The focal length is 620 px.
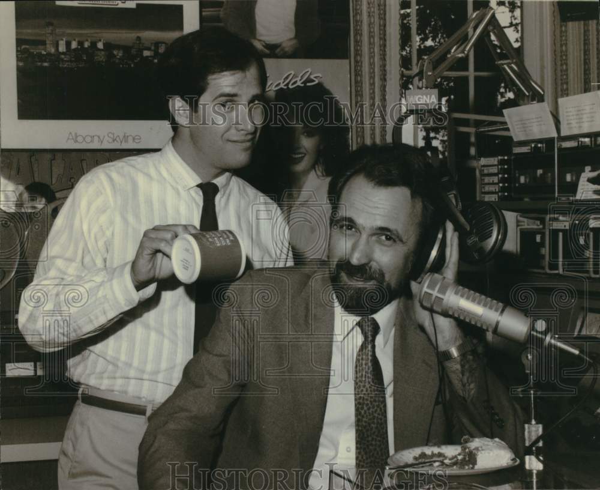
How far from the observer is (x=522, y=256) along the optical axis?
71.2 inches

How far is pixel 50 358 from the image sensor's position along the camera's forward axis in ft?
5.29

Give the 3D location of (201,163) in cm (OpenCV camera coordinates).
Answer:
(-26, -22, 166)

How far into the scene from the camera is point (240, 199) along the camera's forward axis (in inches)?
66.7

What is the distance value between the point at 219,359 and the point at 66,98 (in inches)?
31.1

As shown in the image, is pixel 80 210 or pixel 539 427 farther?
pixel 80 210

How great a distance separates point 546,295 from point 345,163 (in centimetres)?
69

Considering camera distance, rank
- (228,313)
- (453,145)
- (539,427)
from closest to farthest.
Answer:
1. (539,427)
2. (228,313)
3. (453,145)

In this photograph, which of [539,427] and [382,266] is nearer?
[539,427]

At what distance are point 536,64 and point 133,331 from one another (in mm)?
1387

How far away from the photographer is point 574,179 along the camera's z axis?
1.71 meters

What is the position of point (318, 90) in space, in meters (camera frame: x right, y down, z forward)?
(0.05, -0.43, 1.72)

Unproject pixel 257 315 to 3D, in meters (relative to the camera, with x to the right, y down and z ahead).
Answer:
(-0.10, 0.17, 1.52)

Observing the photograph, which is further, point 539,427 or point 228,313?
point 228,313

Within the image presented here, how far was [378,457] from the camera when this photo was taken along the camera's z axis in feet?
4.98

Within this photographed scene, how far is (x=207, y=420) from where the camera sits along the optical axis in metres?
1.43

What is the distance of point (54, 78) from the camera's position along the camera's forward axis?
1.62 m

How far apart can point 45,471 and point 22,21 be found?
1.17 m

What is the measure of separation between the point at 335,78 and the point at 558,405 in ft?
3.58

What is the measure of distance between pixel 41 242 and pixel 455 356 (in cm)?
109

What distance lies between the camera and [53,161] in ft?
5.32

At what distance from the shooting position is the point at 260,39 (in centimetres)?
169

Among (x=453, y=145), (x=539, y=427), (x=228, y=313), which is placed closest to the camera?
(x=539, y=427)
